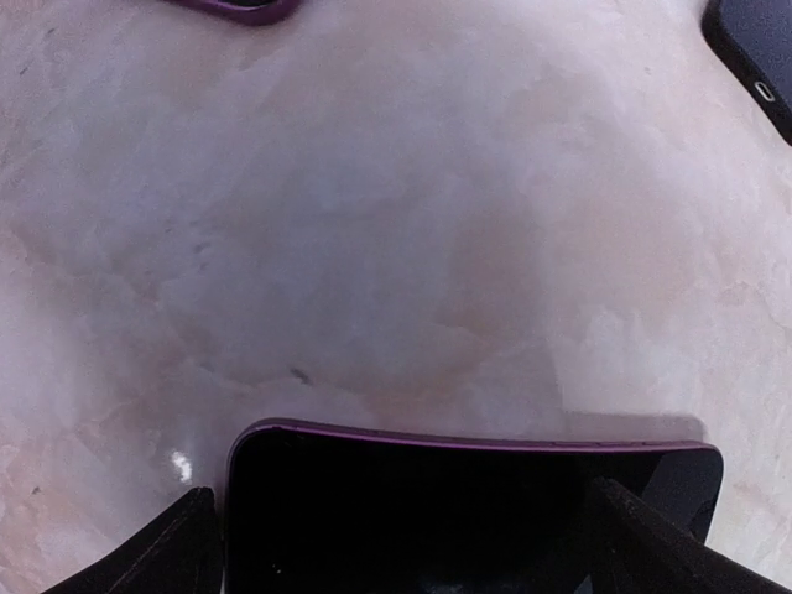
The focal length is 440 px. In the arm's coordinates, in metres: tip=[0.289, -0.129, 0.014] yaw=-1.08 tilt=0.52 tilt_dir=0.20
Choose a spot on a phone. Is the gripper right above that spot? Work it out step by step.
Phone: pixel (337, 510)
Spot straight below the gripper: (401, 510)
Error right in the picture ≈ -0.015 m
Error up in the picture ≈ 0.001 m
Picture right, in the arm's axes = (cos(yaw), sin(yaw)) = (cos(-1.08), sin(-1.08)) = (0.471, -0.882)
Picture up, in the arm's axes = (-sin(yaw), cos(yaw)) = (0.882, 0.471)
Move = error right · picture right + error up · picture up = -0.015 · (0.471, -0.882) + 0.001 · (0.882, 0.471) = (-0.006, 0.014) m
Goal = tip + move = (0.289, -0.129) + (-0.006, 0.014) = (0.283, -0.115) m
Distance to move = √((-0.006)² + 0.014²) = 0.015 m
Lined up (within 0.02 m)? 0.015 < 0.02, so yes
